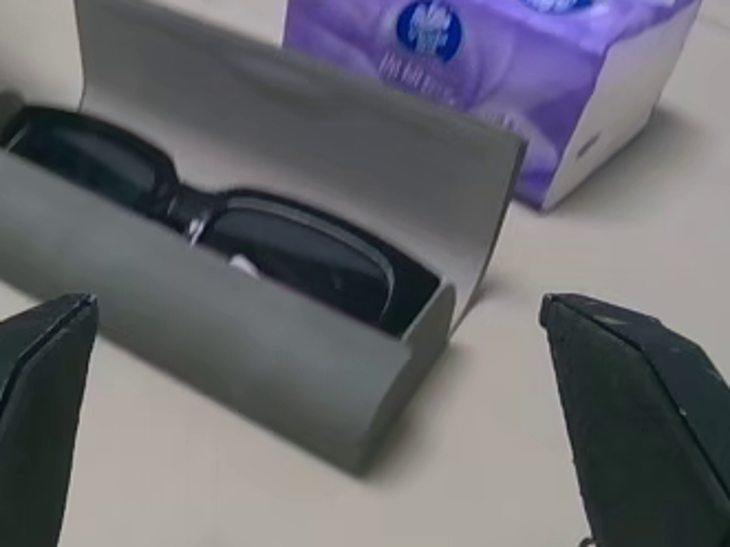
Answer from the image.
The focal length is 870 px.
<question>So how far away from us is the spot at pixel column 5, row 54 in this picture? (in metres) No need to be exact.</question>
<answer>0.33 metres</answer>
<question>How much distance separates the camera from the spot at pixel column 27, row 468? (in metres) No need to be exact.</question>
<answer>0.09 metres</answer>
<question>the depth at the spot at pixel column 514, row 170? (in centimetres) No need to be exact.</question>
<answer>24 centimetres</answer>
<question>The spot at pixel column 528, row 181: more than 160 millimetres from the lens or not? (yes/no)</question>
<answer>Yes</answer>
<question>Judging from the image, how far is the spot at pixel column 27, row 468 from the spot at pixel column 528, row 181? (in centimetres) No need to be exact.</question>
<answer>23 centimetres</answer>
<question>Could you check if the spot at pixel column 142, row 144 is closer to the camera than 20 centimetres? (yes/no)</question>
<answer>No</answer>
